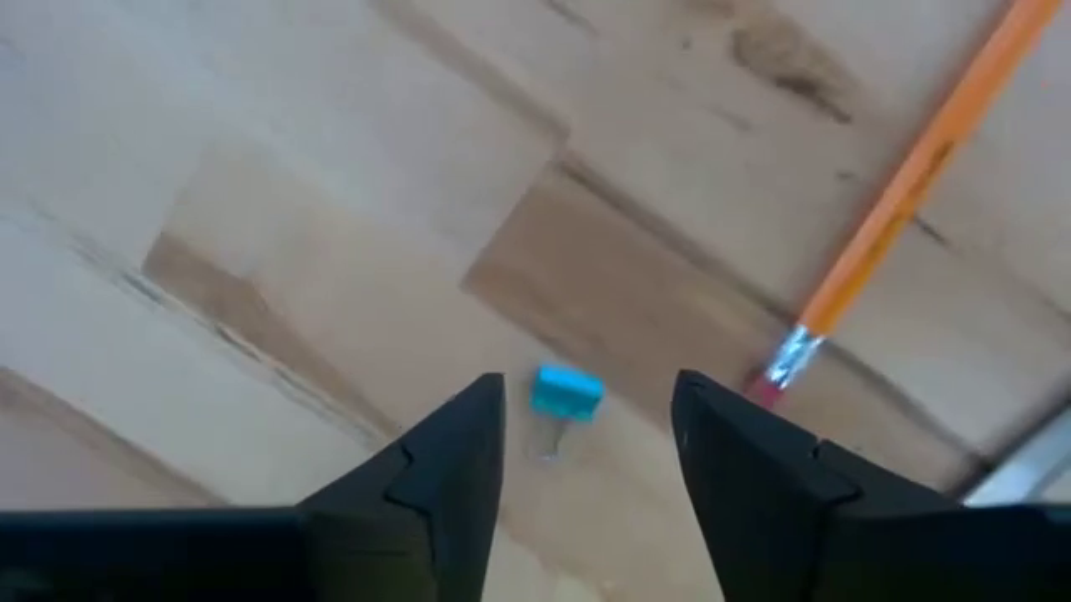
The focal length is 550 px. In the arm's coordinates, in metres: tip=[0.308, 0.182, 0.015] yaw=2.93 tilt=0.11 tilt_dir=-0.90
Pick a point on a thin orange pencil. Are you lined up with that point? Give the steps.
Thin orange pencil: at (1016, 34)
Where the gripper would land: (598, 346)
Error right in the image ≈ 0.084 m
Error up in the image ≈ 0.070 m
Image right, in the arm's axes = (cos(yaw), sin(yaw)) = (cos(2.93), sin(2.93)) = (-0.978, 0.210)
Image up, in the arm's axes = (-sin(yaw), cos(yaw)) = (-0.210, -0.978)
Move = error right * image right + error up * image up = 0.084 * (-0.978, 0.210) + 0.070 * (-0.210, -0.978) = (-0.097, -0.051) m
Target = tip + move = (0.308, 0.182) + (-0.097, -0.051) = (0.211, 0.131) m
Length of the move = sqrt((-0.097)^2 + (-0.051)^2) = 0.110 m
Lined up (within 0.02 m)? 0.110 >= 0.02, so no
